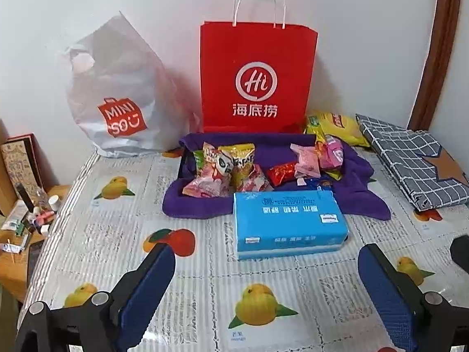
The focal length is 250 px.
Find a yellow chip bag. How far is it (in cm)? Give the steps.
Position in the image: (242, 154)
Endpoints: (236, 144), (241, 186)
Apparent size = √((241 - 236)² + (186 - 144)²) = 42 px
Physical size ≈ 7.2 cm
Depth = focal length · physical size / apparent size = 250 · 7.2 / 42 = 42.9 cm
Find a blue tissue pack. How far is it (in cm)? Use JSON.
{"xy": [290, 222], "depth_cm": 33.2}
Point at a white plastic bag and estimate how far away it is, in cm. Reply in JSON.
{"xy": [123, 102], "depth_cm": 41.4}
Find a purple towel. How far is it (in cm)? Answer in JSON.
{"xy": [353, 199], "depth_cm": 41.8}
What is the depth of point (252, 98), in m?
0.508
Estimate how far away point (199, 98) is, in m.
0.601
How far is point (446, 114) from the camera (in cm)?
62.3
